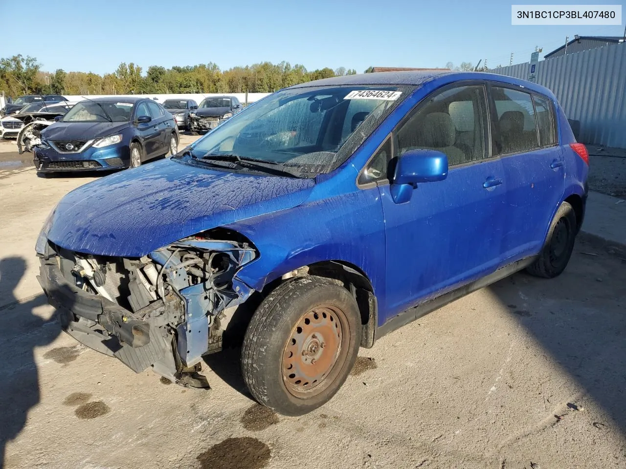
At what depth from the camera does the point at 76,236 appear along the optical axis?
249 cm

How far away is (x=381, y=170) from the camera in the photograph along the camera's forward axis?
9.27 feet

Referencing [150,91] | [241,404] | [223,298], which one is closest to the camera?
[223,298]

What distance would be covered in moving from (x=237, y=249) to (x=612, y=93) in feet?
42.1

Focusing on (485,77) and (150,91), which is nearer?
(485,77)

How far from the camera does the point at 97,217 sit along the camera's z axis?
8.36 ft

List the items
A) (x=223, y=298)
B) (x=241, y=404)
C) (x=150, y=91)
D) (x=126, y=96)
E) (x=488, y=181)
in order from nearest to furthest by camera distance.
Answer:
1. (x=223, y=298)
2. (x=241, y=404)
3. (x=488, y=181)
4. (x=126, y=96)
5. (x=150, y=91)

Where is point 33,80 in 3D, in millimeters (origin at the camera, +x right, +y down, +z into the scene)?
(-29460, -16212, 51406)

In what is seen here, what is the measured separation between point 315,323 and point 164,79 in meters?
63.5

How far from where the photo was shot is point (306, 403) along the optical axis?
8.64 feet

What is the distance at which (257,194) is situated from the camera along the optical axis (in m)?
2.52

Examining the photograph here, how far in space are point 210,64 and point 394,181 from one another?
264 feet

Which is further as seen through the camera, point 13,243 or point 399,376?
point 13,243

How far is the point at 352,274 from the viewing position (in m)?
2.70

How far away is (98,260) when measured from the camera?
8.33ft

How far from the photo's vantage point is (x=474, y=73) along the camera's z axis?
11.7 feet

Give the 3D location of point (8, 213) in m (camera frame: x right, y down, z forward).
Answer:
(-4.38, -0.30, 7.00)

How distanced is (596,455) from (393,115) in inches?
81.4

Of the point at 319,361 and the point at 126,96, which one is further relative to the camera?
the point at 126,96

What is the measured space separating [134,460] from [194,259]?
102 centimetres

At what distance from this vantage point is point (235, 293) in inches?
88.2

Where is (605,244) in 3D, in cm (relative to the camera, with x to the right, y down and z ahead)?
(327, 11, 546)

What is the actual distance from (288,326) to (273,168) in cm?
97
